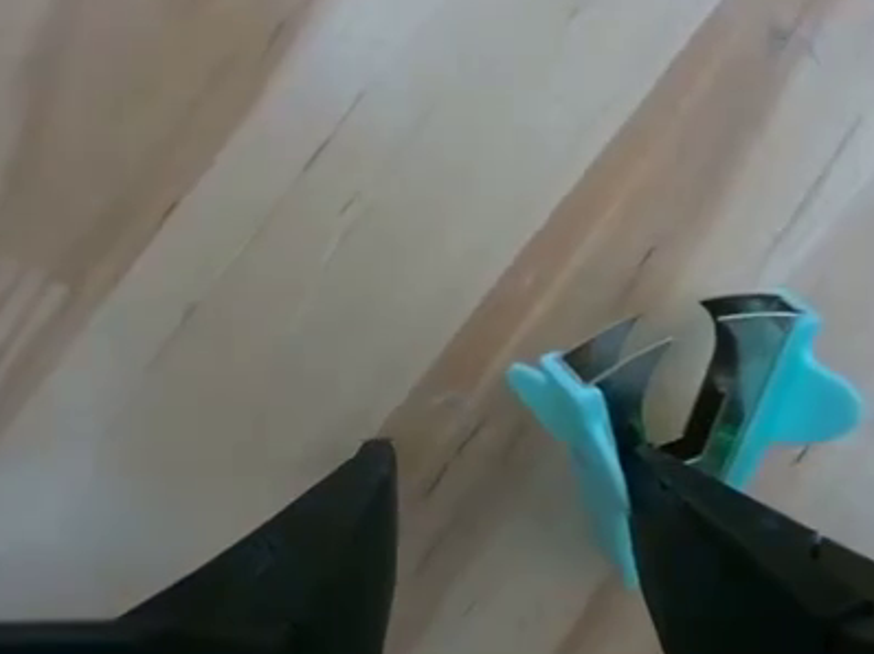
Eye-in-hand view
| the teal staple remover @ (774,398) depth estimate | 4 inches. |
| Tool tip up/down in camera frame to the teal staple remover @ (774,398) | Up. |
